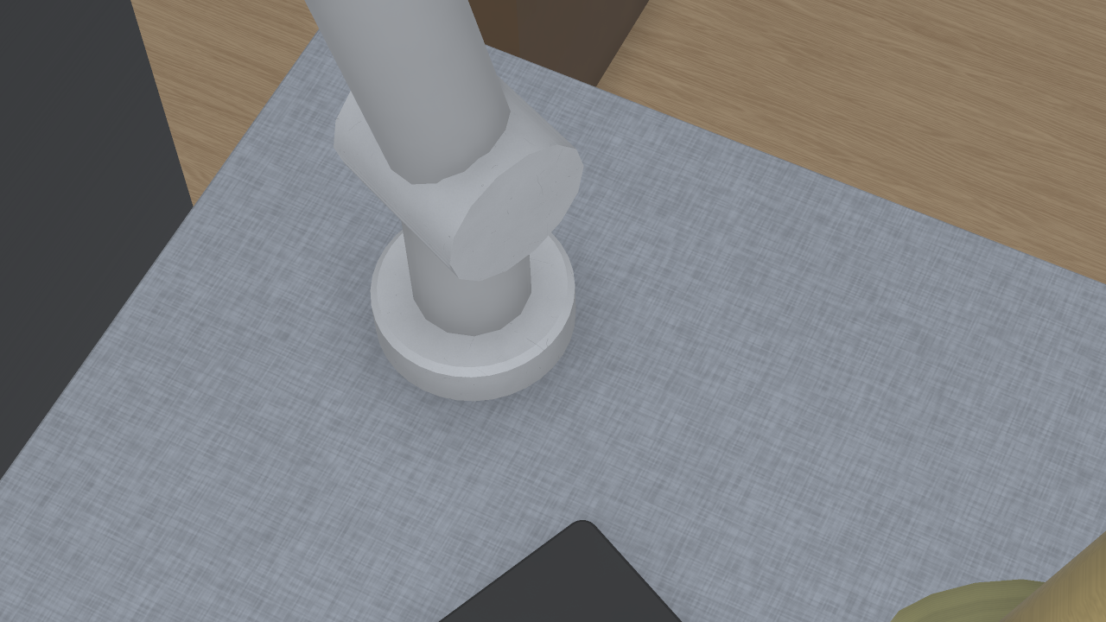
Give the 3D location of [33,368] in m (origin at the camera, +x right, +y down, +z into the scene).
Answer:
(-0.387, 0.043, 1.598)

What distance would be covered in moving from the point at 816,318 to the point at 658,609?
0.207 m

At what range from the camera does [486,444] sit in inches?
46.71

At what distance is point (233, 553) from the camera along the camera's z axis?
3.793 feet

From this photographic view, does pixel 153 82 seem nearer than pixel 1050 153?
Yes

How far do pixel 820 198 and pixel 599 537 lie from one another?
10.28 inches

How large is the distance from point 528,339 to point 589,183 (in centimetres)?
13.7

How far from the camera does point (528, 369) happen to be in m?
1.185

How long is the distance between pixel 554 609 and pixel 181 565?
0.204 meters

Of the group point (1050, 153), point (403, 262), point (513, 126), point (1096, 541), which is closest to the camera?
point (1096, 541)

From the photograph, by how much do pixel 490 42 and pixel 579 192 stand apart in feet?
3.007

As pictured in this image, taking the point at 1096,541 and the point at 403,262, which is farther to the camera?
the point at 403,262

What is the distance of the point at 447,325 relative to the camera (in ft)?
3.861

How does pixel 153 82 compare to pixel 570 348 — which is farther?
pixel 153 82

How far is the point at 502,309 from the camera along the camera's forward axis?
3.835 ft

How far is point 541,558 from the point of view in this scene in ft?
3.729

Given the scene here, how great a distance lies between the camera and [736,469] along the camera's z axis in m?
1.174

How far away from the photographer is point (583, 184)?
1275 mm

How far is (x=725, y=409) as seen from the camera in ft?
3.916

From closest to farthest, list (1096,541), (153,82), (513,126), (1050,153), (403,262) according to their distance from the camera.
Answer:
(1096,541) < (513,126) < (403,262) < (153,82) < (1050,153)

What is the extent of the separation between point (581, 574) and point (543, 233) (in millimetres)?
182

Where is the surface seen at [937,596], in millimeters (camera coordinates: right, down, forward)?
(110, 81, 611)

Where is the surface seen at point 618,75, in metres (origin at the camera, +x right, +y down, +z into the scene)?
(0.075, -0.270, 2.460)
